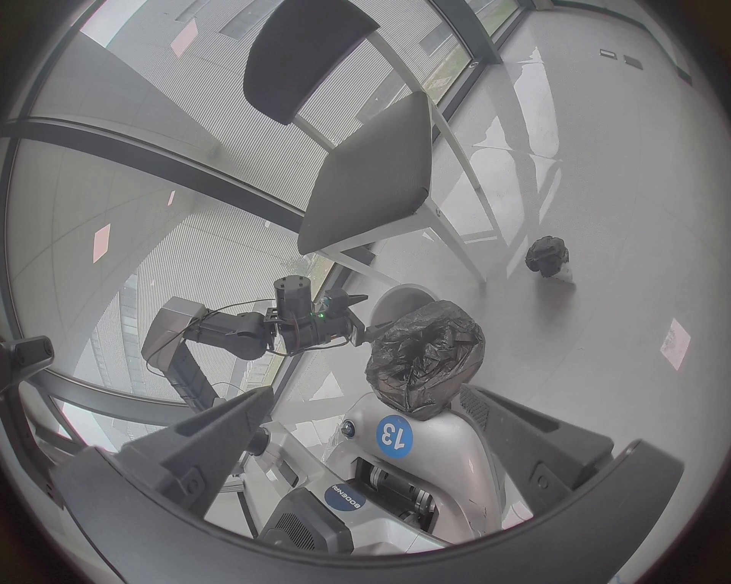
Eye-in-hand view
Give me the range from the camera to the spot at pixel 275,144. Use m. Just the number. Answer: 0.607
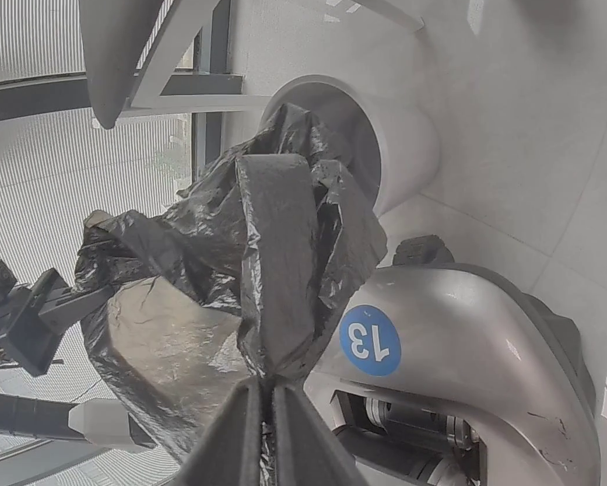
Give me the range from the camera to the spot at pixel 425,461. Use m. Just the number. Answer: 0.332
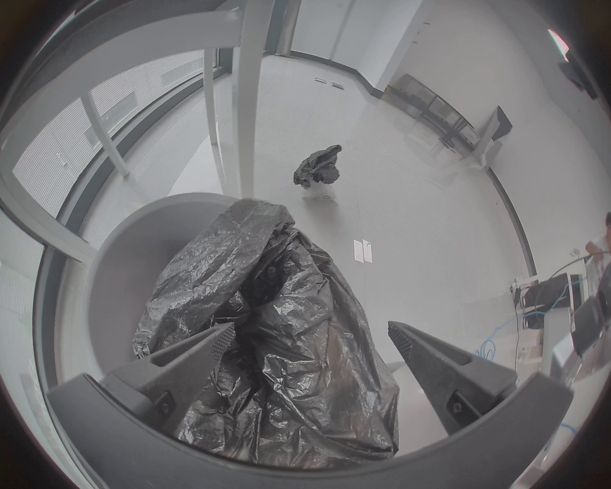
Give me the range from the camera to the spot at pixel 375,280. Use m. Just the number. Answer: 0.438
